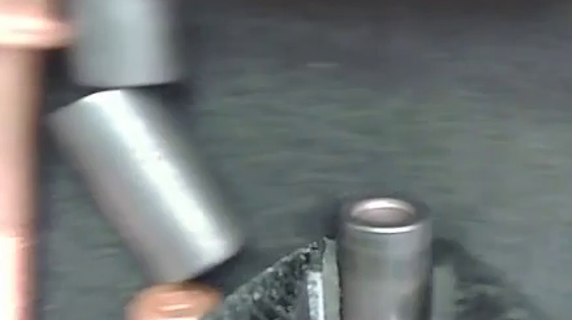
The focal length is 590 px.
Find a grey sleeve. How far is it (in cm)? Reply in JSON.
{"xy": [383, 293], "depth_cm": 10.7}
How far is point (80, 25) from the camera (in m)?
0.10
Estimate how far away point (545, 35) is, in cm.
10.7
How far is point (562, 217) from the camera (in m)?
0.12
